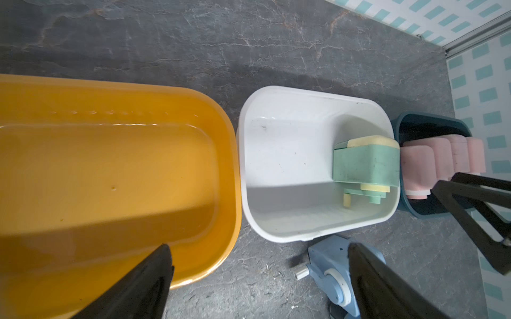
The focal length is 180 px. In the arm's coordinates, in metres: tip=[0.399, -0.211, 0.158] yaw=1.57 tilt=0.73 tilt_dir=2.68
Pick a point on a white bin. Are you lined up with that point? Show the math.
White bin: pixel (293, 122)
Going straight down, the gripper lands at: (218, 219)
Error right in the image ≈ 0.114 m
Error up in the image ≈ 0.128 m
Image right, in the arm's axes = (cos(yaw), sin(yaw)) = (cos(1.57), sin(1.57)) = (0.001, 1.000)
Image up, in the arm's axes = (-sin(yaw), cos(yaw)) = (-1.000, 0.001)
Move = error right · image right + error up · image up = 0.114 · (0.001, 1.000) + 0.128 · (-1.000, 0.001) = (-0.128, 0.114) m
Target = tip + move = (0.399, -0.211) + (-0.128, 0.114) = (0.271, -0.097) m
Length of the move = √((-0.128)² + 0.114²) = 0.171 m
Lined up (within 0.02 m)? 0.171 ≥ 0.02, so no
